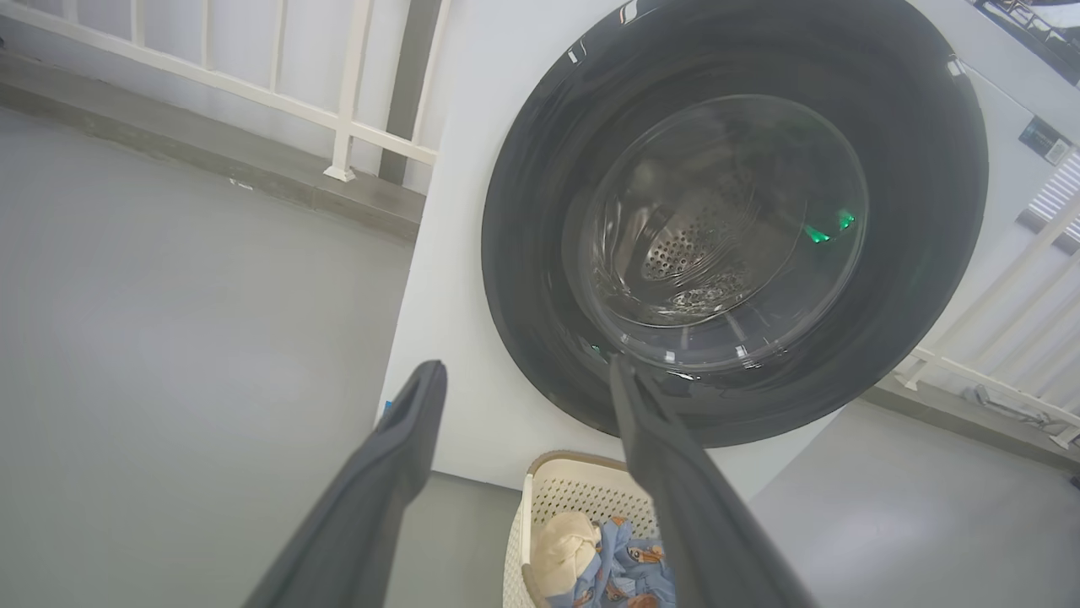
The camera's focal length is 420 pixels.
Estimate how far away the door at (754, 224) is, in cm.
39.6
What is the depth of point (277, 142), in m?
1.302
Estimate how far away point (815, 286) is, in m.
0.479
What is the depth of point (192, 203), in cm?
100.1
